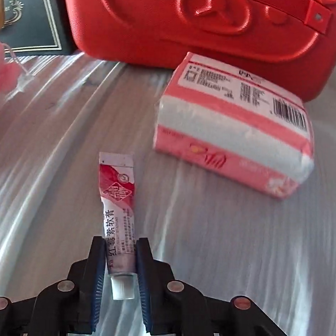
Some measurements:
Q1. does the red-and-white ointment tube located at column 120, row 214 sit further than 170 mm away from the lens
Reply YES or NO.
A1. NO.

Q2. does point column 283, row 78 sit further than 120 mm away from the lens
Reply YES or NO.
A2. YES.

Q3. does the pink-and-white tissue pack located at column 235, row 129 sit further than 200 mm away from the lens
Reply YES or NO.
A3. NO.

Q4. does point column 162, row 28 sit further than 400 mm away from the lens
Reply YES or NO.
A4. NO.

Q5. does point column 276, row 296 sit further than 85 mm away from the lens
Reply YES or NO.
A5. YES.

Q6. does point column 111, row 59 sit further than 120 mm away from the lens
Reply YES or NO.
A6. YES.

